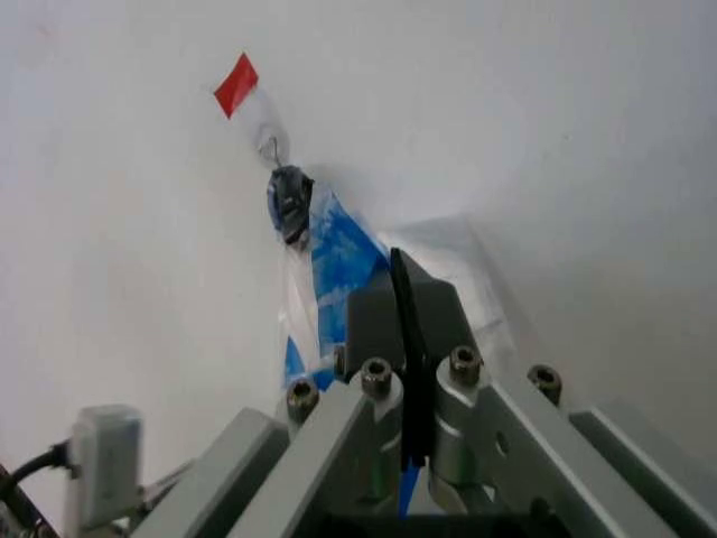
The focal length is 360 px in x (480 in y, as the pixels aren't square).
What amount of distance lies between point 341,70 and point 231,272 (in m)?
0.219

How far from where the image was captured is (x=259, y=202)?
399mm

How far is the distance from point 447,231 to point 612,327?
0.555 ft

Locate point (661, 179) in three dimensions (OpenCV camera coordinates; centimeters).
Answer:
(25.8, -5.6, 30.1)

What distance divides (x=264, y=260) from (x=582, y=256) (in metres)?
0.324

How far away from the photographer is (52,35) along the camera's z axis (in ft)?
1.355

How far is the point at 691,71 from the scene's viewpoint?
278 millimetres

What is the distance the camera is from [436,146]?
1.107ft

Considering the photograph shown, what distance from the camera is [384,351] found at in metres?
0.099

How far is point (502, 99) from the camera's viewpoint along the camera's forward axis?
1.029 feet

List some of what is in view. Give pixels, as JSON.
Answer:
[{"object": "bag", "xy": [325, 253]}]

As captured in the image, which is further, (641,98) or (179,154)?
(179,154)

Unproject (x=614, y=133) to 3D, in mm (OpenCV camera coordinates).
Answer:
(218, -85, 301)

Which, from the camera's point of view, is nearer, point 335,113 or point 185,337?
point 335,113

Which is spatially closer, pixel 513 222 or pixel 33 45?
pixel 513 222

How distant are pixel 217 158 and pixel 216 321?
157 millimetres

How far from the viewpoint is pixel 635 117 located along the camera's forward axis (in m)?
0.294

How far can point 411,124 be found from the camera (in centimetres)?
33.8
